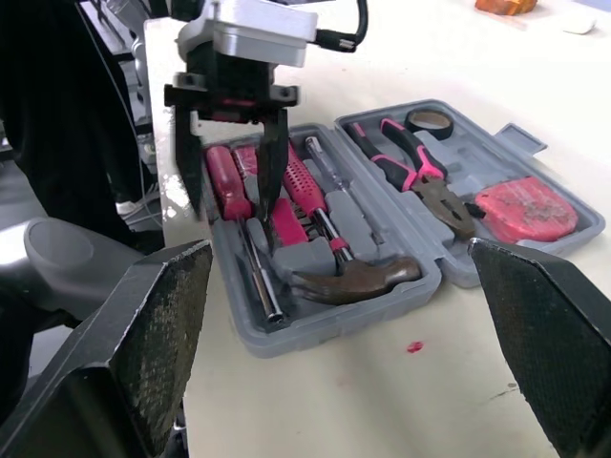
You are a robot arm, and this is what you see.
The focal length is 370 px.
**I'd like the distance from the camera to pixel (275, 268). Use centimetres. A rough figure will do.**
23

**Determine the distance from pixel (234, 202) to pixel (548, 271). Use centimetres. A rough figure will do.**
21

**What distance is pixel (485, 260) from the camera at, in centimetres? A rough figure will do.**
9

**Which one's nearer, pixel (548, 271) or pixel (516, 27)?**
pixel (548, 271)

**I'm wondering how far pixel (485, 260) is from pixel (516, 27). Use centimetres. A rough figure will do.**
65

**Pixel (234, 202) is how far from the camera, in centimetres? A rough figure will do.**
26

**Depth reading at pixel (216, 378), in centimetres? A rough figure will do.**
19

